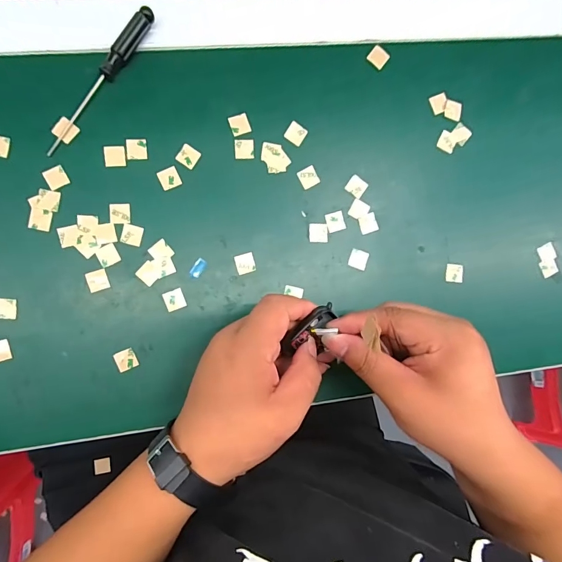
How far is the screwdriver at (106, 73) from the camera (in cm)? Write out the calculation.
Opposite edges: (151, 9), (47, 156)
True size parallel to the image plane: about 13.6 cm
Size in the image = sqrt((151 - 47)^2 + (156 - 9)^2) = 180 px
Focal length: about 380 px
Depth = focal length * true size / size in the image = 380 * 13.6 / 180 = 28.7 cm
